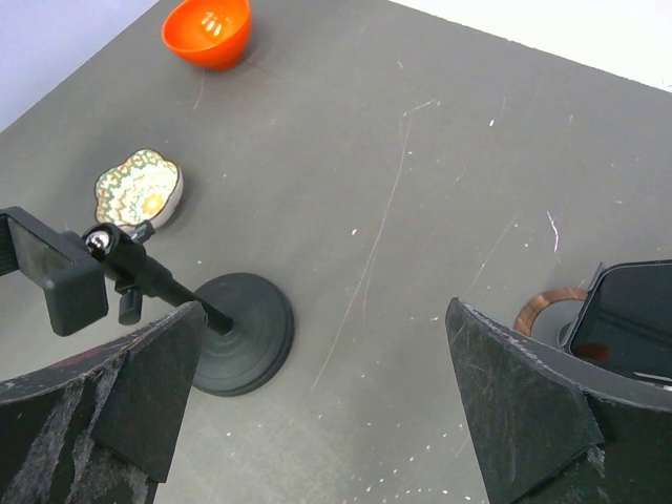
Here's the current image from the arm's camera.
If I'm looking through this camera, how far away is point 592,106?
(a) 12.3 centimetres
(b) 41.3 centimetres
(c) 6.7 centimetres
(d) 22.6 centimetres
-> (b)
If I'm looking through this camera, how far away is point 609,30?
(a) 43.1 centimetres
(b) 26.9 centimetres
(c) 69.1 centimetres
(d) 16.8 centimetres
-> (a)
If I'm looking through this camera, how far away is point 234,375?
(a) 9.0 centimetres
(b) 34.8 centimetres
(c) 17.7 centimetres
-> (b)
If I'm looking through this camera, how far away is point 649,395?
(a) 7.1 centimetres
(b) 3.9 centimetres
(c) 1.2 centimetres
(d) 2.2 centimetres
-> (a)
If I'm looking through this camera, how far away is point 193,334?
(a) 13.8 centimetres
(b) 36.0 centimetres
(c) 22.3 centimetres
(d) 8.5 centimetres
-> (a)
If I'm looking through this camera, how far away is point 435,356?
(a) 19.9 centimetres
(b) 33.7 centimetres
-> (b)
